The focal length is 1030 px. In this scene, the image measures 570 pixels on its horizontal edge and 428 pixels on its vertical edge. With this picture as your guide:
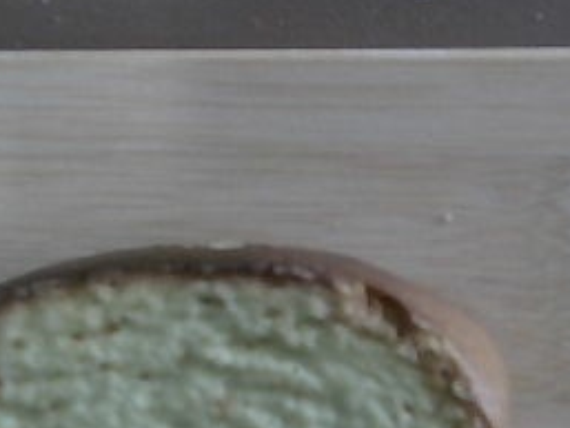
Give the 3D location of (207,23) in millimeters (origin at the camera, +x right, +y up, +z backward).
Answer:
(-14, 35, -189)

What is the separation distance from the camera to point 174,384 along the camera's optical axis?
0.151 meters

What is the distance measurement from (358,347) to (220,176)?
4.2 centimetres

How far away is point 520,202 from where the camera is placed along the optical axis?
0.163 metres

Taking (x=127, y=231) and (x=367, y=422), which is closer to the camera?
(x=367, y=422)

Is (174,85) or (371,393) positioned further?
(174,85)

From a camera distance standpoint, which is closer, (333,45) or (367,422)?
(367,422)

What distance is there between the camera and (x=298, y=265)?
152 mm

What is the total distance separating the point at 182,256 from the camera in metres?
0.154

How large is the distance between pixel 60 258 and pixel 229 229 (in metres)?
0.030

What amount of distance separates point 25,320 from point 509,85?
0.083 meters

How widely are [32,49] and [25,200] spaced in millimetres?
33

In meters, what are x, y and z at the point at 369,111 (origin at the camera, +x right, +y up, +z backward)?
(0.014, 0.017, -0.167)

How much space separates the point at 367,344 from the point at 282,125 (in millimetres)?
43

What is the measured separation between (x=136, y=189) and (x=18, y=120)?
23 millimetres

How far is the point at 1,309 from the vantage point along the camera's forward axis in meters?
0.156

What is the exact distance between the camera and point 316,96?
16.8cm

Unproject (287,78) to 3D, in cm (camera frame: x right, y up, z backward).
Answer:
(0.0, 2.2, -16.9)

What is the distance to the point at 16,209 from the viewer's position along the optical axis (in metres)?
0.178

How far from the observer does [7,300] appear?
0.156m

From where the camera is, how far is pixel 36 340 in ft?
0.507
